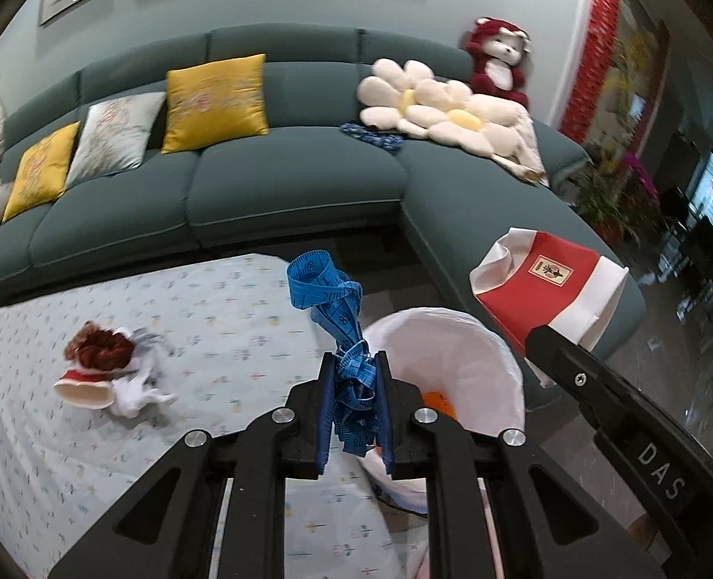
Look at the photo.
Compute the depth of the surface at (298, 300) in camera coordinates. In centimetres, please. Estimated at 11.0 cm.
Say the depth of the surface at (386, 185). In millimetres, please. About 891 mm from the camera.
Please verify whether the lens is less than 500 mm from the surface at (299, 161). Nope.
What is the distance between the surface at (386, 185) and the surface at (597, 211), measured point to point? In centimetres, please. My estimate is 132.3 cm.
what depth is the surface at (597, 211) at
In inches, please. Looks like 46.9 in.
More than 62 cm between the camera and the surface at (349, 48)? Yep.
